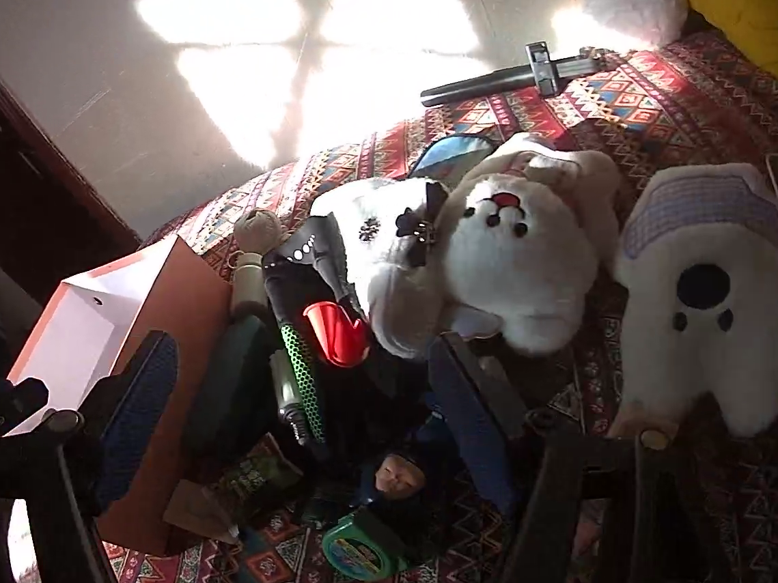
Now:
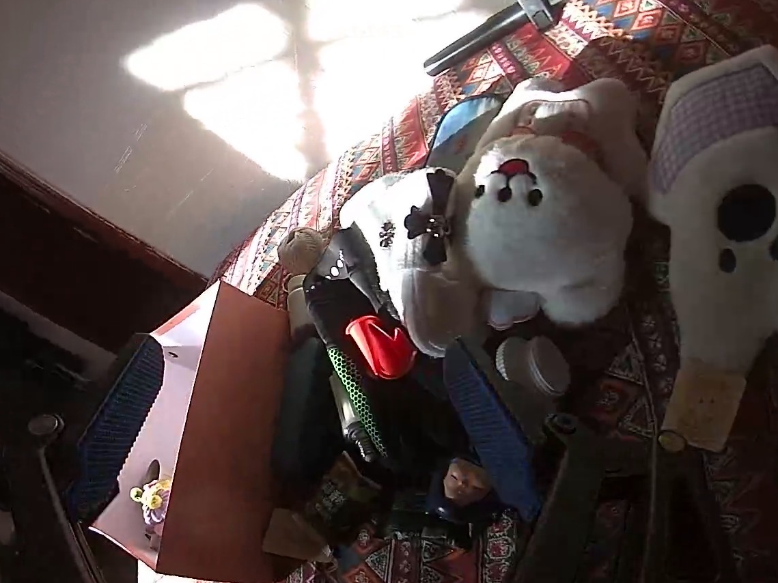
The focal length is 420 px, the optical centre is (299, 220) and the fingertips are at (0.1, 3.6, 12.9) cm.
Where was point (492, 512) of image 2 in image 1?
[419, 515]
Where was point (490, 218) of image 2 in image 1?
[475, 238]
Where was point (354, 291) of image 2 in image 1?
[316, 277]
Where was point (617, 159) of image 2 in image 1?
[593, 223]
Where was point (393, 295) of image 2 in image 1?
[359, 289]
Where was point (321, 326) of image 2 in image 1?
[277, 302]
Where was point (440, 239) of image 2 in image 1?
[423, 245]
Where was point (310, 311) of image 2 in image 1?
[267, 286]
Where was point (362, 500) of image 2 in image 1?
[281, 485]
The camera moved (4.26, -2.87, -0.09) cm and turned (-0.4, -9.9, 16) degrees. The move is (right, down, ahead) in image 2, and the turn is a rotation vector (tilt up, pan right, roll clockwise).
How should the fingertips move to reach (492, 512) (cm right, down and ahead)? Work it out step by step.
In image 1: (419, 515)
Lens distortion: significant, but it mostly cancels in the depth
With the camera's turn undone = (419, 515) rotated by (0.4, 9.9, -16) degrees = (586, 477)
Shift in x = 586 - 492 = 94 px
Pixels from centre = 586 - 299 = 287 px
Depth = (focal length * move right - pixels from centre * move ahead) / shift = (420 * 4.26 - 287 * (-0.09)) / 94 = (1789.2 - (-25.83)) / 94 = 1815.03 / 94 = 19.3 cm
Right of the camera ~ 11.9 cm
Down from the camera ~ 18.1 cm
From the fingertips = (right, down, depth) - fingertips = (11.9, 18.1, 19.3) - (0.1, 3.6, 12.9) = (11.8, 14.5, 6.4) cm
Between the fingers? no
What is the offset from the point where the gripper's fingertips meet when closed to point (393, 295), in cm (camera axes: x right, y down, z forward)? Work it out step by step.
In image 1: (359, 289)
Lens distortion: small
With the camera's turn undone = (359, 289) rotated by (0.4, 9.9, -16) degrees = (452, 259)
Shift in x = 452 - 393 = 59 px
Pixels from centre = 452 - 299 = 153 px
Depth = (focal length * move right - pixels from centre * move ahead) / shift = (420 * 4.26 - 153 * (-0.09)) / 59 = (1789.2 - (-13.77)) / 59 = 1802.97 / 59 = 30.6 cm
Right of the camera ~ 7.0 cm
Down from the camera ~ 5.6 cm
From the fingertips = (right, down, depth) - fingertips = (7.0, 5.6, 30.6) - (0.1, 3.6, 12.9) = (6.9, 2.0, 17.7) cm
Between the fingers? no
